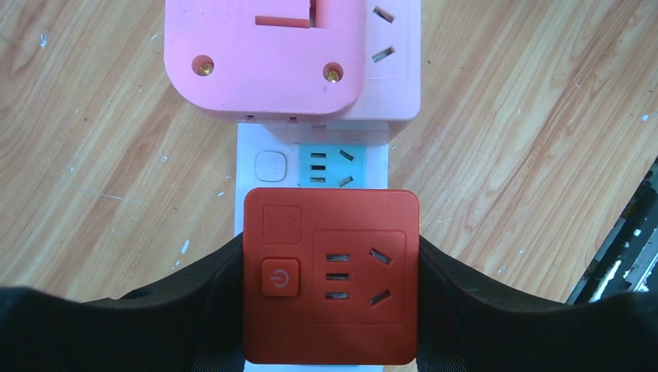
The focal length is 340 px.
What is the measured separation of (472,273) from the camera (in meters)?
0.093

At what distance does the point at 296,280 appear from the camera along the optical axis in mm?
109

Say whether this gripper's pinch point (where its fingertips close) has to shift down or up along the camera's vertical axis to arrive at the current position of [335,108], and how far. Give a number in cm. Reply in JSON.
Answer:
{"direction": "up", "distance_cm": 4.2}

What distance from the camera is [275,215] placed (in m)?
0.110

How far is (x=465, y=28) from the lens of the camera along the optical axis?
0.202 meters

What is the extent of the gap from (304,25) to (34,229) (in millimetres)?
214

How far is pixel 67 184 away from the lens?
0.658 ft

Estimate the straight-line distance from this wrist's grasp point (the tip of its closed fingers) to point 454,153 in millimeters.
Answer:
97

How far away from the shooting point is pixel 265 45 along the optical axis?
93 mm

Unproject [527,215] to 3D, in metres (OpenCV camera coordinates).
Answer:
(0.116, 0.016, 0.201)

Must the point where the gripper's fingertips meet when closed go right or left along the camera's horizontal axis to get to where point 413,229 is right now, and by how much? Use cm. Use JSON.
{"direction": "right", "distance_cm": 2.7}

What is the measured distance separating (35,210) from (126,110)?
8.2cm

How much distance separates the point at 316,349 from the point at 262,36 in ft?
0.321

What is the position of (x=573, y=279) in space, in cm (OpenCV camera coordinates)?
(14.4, 5.4, 20.0)

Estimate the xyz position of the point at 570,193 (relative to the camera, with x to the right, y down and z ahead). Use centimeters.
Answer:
(14.3, 0.2, 20.1)

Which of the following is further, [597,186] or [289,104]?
[597,186]

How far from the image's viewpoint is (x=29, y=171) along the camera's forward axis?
0.201m

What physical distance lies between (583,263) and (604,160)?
2.52 inches

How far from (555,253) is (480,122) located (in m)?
0.091

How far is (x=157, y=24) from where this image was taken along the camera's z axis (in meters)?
0.202

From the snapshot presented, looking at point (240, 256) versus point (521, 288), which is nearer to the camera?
point (240, 256)

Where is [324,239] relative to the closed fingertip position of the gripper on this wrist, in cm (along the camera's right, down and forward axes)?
(-0.3, -0.2, -3.9)

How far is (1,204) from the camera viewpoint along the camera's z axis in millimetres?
200

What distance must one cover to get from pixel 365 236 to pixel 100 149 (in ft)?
0.595

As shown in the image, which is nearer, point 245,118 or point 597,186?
point 245,118
